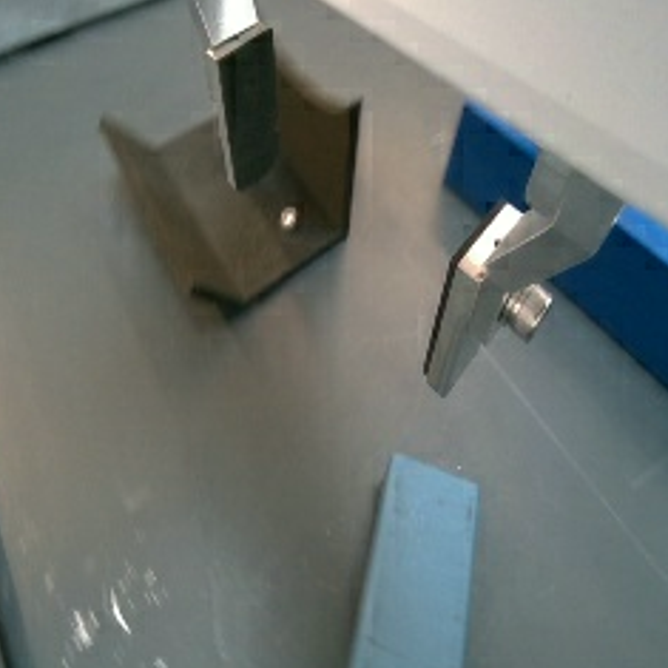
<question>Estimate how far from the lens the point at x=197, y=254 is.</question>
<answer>243 millimeters</answer>
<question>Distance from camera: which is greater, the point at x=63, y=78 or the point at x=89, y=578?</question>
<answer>the point at x=63, y=78</answer>
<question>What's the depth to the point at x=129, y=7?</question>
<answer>375 millimeters</answer>
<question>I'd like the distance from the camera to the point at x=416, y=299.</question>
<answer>267 millimeters</answer>
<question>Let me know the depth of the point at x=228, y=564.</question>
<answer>198 millimeters</answer>
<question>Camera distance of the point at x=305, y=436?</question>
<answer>226 millimeters</answer>
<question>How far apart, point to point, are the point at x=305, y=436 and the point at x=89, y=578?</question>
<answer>109 millimeters</answer>
